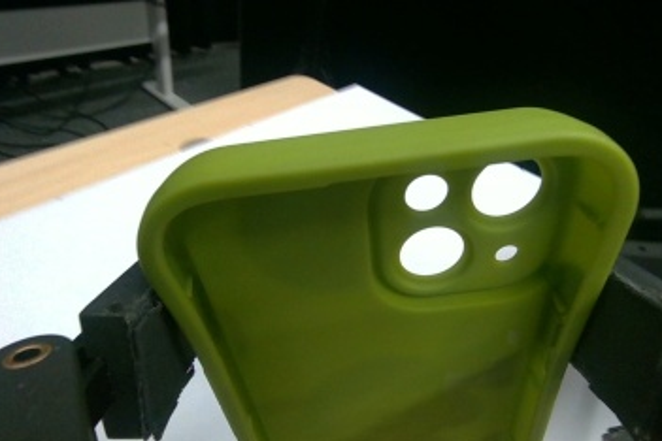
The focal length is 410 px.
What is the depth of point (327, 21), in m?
1.418
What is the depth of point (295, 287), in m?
0.078
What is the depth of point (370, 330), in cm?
8.5
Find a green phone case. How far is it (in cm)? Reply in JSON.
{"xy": [393, 311], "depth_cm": 8.3}
